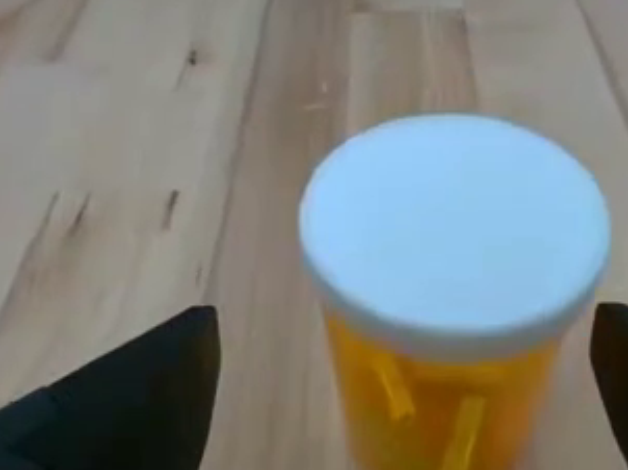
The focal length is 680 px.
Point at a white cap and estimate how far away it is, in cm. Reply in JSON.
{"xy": [454, 213], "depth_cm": 9.2}
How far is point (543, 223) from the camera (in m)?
0.090
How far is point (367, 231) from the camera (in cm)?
9.2
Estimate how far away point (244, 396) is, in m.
0.152
